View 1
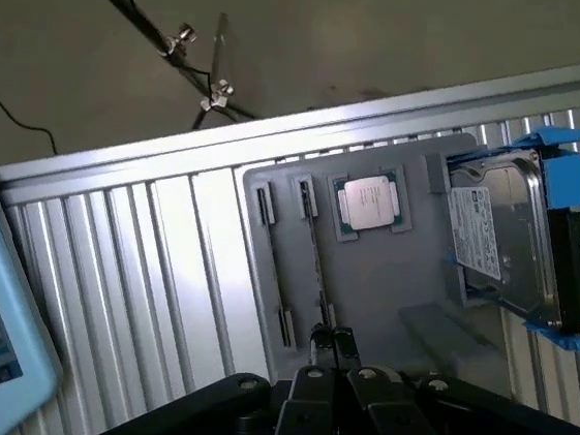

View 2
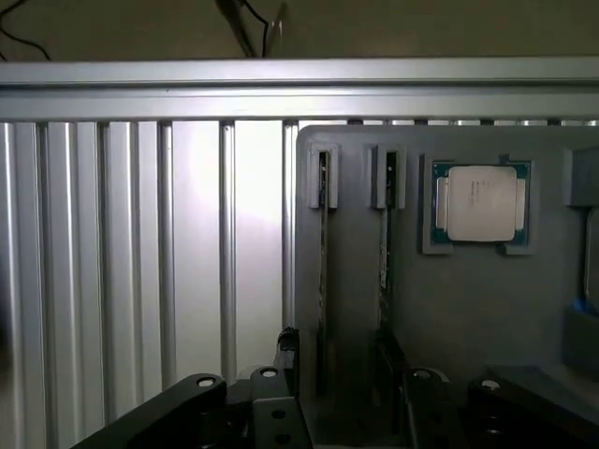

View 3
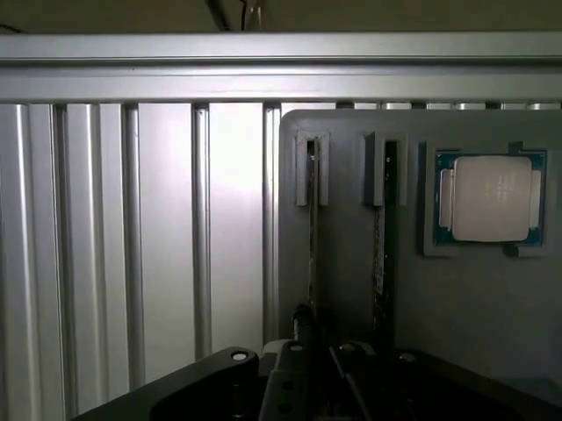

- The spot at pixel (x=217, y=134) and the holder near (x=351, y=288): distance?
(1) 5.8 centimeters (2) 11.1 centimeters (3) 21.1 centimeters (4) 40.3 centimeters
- (2)
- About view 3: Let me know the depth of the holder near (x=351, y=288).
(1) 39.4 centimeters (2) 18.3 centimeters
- (2)
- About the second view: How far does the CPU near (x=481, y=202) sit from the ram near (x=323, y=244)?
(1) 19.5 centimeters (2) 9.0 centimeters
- (2)
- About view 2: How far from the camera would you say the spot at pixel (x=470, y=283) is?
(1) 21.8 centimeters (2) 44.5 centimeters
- (1)
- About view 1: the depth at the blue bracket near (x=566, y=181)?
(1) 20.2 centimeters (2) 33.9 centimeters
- (1)
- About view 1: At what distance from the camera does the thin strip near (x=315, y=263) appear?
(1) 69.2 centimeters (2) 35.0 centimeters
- (2)
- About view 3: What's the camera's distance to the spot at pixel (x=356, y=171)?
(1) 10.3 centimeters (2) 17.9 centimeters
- (2)
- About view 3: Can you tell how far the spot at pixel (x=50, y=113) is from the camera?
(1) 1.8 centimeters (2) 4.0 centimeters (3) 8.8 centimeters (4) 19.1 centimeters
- (4)
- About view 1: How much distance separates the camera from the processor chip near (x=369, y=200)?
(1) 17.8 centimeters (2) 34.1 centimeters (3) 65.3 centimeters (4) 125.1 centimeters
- (2)
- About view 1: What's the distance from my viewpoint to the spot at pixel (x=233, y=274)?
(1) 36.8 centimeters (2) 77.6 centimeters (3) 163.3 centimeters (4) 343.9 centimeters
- (1)
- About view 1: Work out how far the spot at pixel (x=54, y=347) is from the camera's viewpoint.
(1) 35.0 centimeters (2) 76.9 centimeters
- (1)
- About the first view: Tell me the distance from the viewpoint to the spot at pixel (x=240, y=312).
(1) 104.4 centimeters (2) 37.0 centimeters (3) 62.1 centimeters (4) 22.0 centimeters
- (2)
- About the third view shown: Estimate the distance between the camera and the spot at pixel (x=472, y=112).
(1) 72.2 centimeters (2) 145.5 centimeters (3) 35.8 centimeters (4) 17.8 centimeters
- (4)
